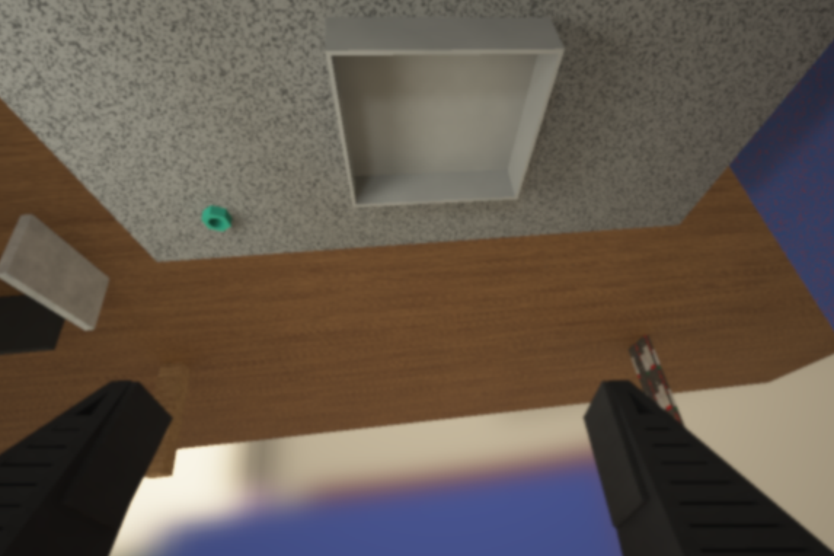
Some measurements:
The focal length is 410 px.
> Relative to my gripper, is the tray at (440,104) on the left or the right?
(A) left (B) right
(B) right
> how far sideways is point (370,41) from the tool tip
(A) 3.2 centimeters to the left (B) 3.2 centimeters to the right
(A) 3.2 centimeters to the left
> Is it a move to the right to line the TCP up with point (467,9)?
(A) No (B) Yes
(B) Yes
